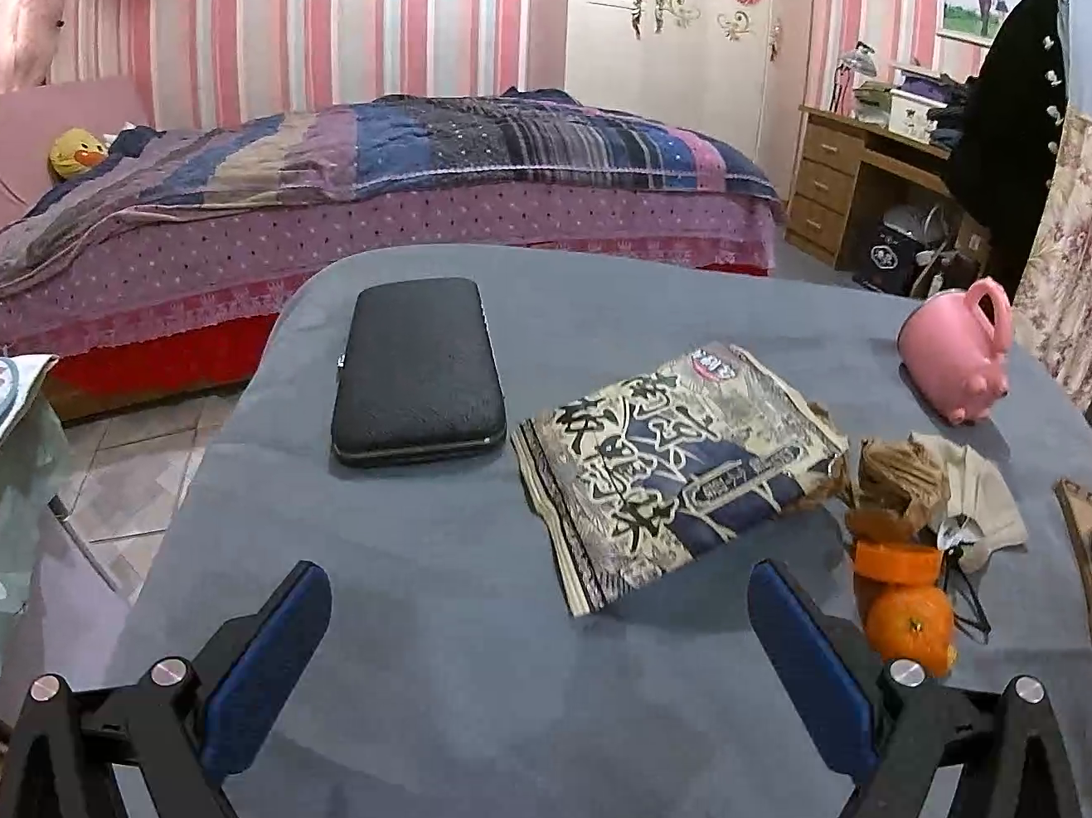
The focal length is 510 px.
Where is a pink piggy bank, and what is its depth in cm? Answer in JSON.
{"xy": [956, 360], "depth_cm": 24.8}
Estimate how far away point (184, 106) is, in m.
1.890
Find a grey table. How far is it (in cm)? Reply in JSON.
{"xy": [454, 725], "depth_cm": 13.4}
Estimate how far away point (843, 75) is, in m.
1.922
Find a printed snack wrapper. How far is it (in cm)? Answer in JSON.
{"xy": [670, 468], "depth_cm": 18.6}
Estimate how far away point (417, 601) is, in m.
0.169
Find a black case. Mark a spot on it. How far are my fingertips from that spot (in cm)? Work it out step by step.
Where the fingertips would meet: pixel (535, 557), depth ≈ 13.1 cm
Black case: pixel (417, 373), depth ≈ 25.0 cm
Forward = object depth − fingertip depth = 25.0 − 13.1 = 11.9 cm
Right of the fingertips ≈ -5.9 cm
Down from the fingertips ≈ -6.0 cm
Straight-line distance = √(forward² + right² + down²) = √(11.9² + (-5.9)² + (-6.0)²) = 14.6 cm
